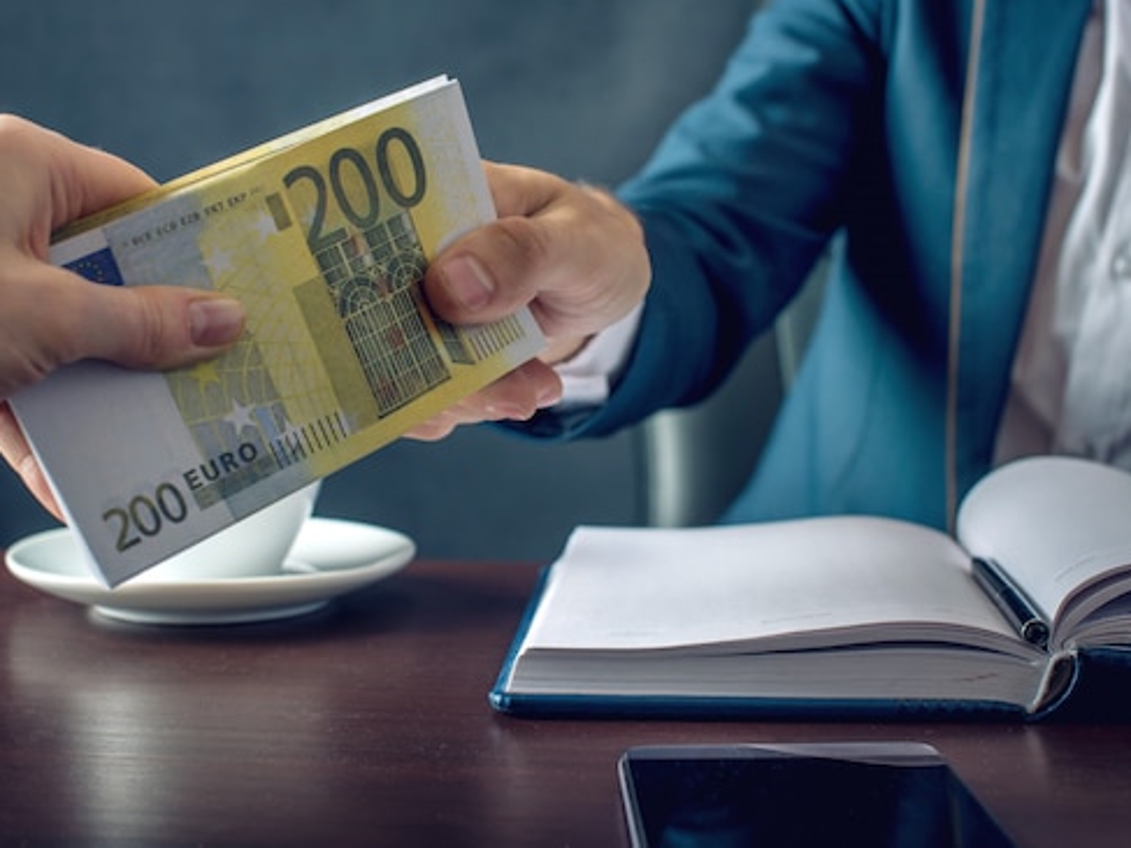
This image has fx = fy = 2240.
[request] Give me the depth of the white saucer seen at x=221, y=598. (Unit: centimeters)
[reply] 76.9 cm
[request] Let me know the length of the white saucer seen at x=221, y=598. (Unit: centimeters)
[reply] 13.7 cm
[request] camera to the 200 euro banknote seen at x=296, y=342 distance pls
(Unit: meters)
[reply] 0.693 m
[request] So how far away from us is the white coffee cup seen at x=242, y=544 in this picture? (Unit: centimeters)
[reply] 79.3 cm
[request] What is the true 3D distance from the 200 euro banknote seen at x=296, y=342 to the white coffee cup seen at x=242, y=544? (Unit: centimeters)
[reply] 12.6 cm
